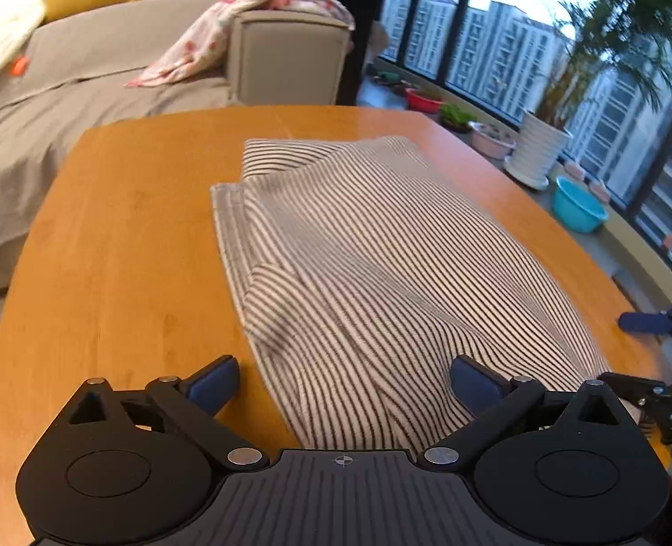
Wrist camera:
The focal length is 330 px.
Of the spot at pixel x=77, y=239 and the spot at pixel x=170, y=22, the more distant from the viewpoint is the spot at pixel x=170, y=22.
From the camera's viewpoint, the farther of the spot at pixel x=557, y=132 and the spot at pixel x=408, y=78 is the spot at pixel x=408, y=78.
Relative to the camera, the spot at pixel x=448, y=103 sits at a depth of 230 cm.
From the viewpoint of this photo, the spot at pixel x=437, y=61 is 246 cm away.
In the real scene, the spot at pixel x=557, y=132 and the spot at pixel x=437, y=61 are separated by 164 cm, point to point.
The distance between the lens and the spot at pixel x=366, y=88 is 256 cm.
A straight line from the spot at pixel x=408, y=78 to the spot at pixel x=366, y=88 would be 48 cm long.
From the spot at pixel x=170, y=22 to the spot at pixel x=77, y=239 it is 110 cm.
